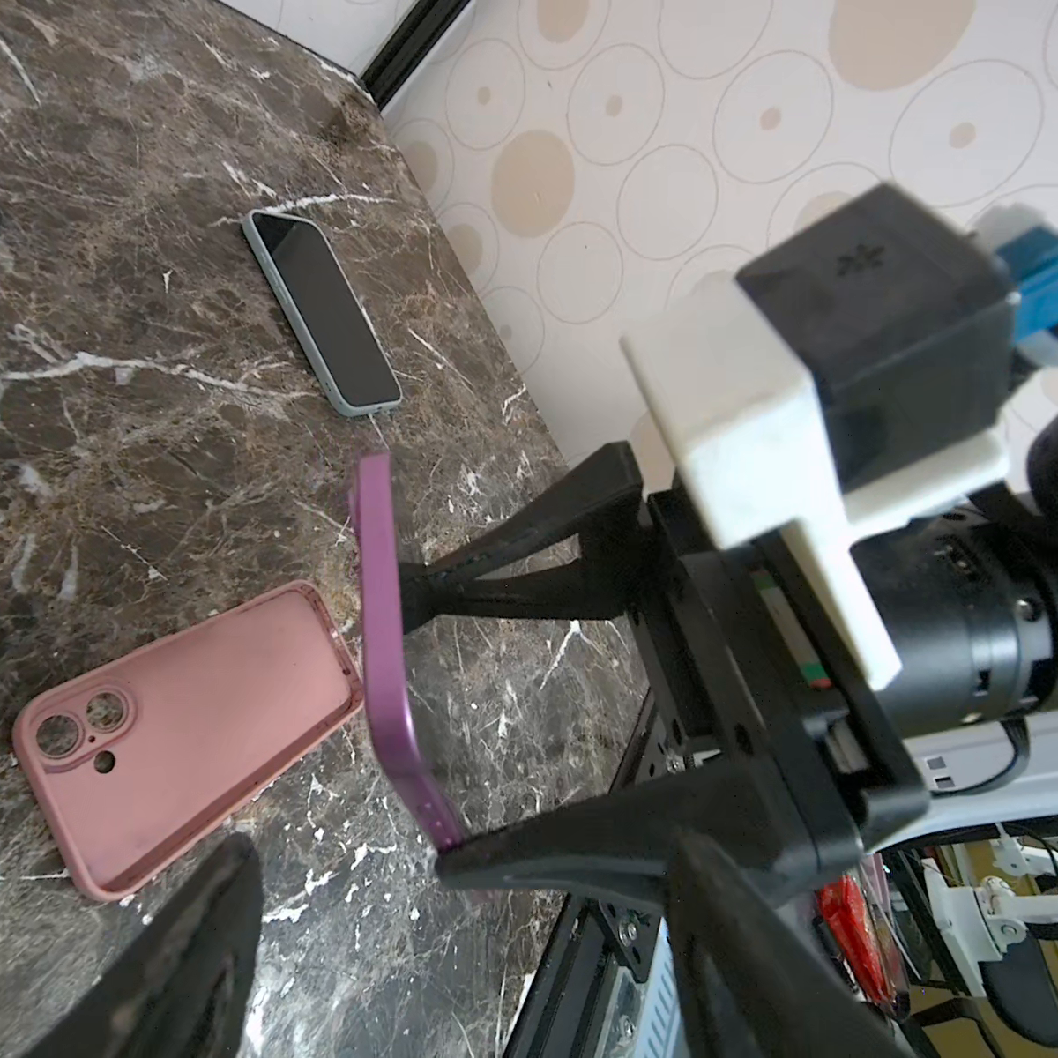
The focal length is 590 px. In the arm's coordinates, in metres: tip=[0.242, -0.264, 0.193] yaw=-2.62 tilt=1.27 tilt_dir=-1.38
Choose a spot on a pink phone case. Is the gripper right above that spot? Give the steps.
Pink phone case: pixel (151, 743)
Going straight down, the gripper lands at: (45, 957)
Gap right in the picture ≈ 0.012 m
Gap up in the picture ≈ 0.068 m
Picture right, in the arm's axes = (cos(yaw), sin(yaw)) = (cos(-2.62), sin(-2.62)) = (-0.867, -0.498)
Picture up, in the arm's axes = (-sin(yaw), cos(yaw)) = (0.498, -0.867)
Move = gap right · picture right + gap up · picture up = 0.012 · (-0.867, -0.498) + 0.068 · (0.498, -0.867) = (0.023, -0.065) m
New position = tip + move = (0.242, -0.264) + (0.023, -0.065) = (0.265, -0.329) m
Length of the move = √(0.023² + (-0.065)²) = 0.069 m
Lined up (within 0.02 m)? 0.069 ≥ 0.02, so no
